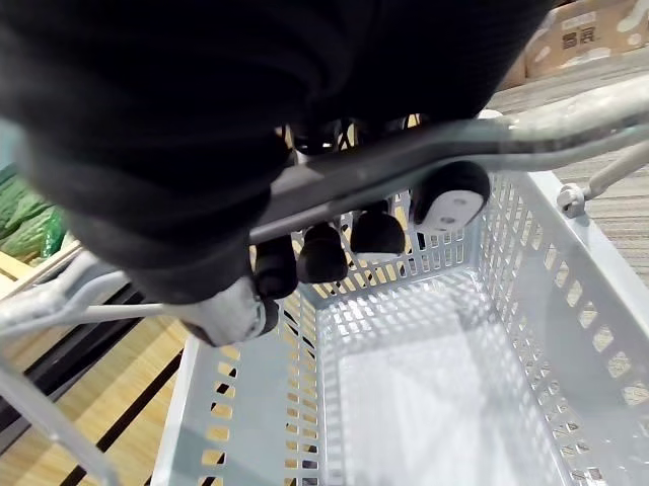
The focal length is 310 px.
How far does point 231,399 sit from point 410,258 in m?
0.255

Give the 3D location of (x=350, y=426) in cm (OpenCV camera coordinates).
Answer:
(3.7, 18.8, 33.4)

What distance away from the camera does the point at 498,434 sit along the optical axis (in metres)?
0.281

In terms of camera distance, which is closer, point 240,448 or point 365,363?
point 240,448

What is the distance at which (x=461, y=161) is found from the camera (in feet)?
0.255

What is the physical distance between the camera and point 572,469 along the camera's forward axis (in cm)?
23.8

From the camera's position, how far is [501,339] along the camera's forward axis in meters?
0.327

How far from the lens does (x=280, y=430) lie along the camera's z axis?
0.274 m

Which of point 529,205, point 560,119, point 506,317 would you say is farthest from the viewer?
point 506,317

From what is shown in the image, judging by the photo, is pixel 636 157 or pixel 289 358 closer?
pixel 636 157

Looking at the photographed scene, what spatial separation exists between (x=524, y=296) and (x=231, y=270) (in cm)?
27.7

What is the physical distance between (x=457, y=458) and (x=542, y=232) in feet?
0.723

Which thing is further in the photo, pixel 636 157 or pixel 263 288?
pixel 636 157

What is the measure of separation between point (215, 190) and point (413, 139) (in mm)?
50

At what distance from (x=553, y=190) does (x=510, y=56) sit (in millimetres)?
167

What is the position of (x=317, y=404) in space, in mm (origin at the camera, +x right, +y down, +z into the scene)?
(2, 171, 350)

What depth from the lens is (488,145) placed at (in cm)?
7.5

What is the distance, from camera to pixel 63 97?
3.9 cm

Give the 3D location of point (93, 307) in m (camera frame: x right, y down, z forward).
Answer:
(-0.124, 0.029, 0.171)

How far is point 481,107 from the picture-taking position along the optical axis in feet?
0.244

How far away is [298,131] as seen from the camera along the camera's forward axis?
0.306 ft

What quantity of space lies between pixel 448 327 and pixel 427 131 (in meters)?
0.330

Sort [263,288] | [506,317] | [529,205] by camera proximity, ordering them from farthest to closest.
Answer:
[506,317]
[529,205]
[263,288]
